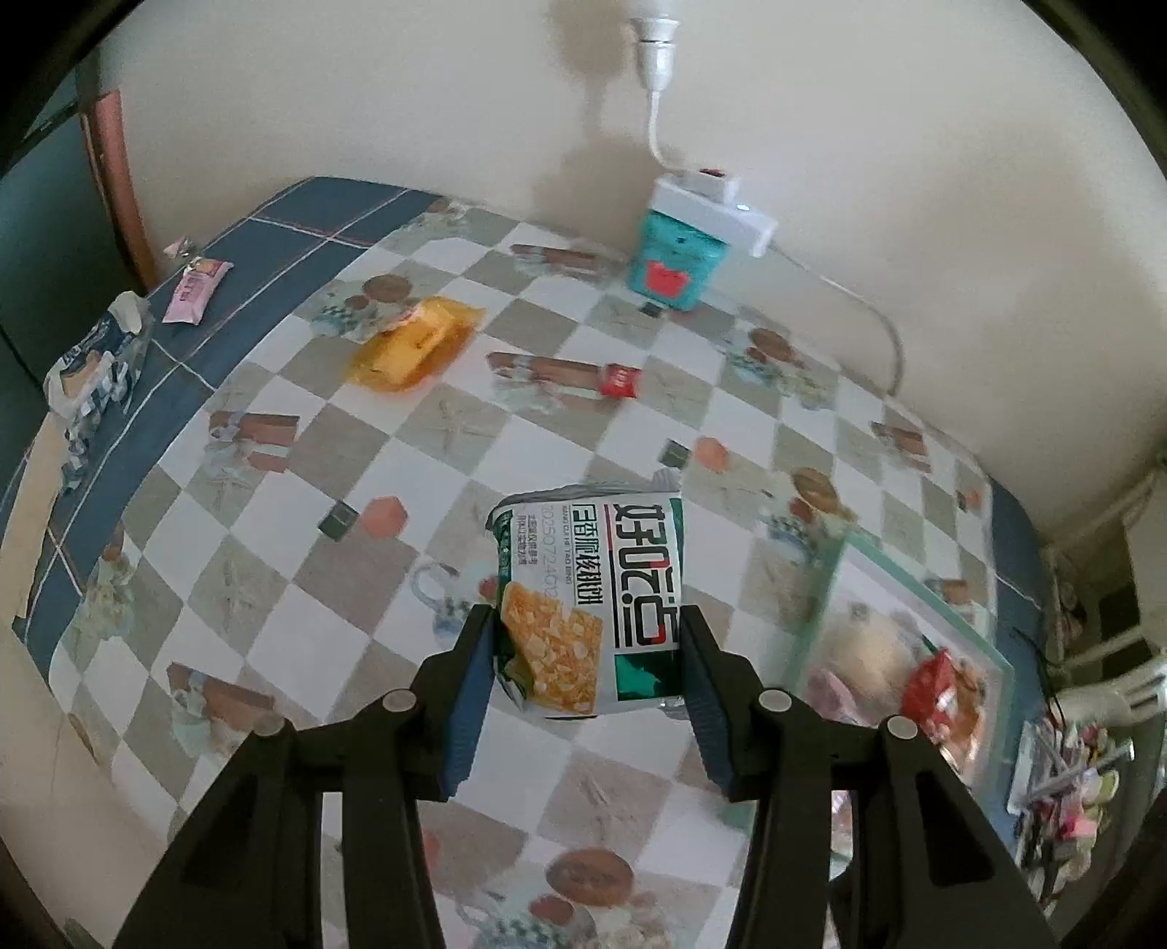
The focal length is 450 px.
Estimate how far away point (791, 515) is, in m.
0.330
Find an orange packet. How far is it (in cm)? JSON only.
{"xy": [413, 344], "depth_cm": 28.5}
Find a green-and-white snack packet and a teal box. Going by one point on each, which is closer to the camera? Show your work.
Green-and-white snack packet: pixel (591, 592), depth: about 11.0 cm
Teal box: pixel (675, 267), depth: about 37.3 cm
Comparison: 11.0 < 37.3
Closer to the camera: green-and-white snack packet
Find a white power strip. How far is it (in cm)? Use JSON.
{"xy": [719, 201], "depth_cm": 31.6}
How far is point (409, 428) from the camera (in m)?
0.300
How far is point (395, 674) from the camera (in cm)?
22.7
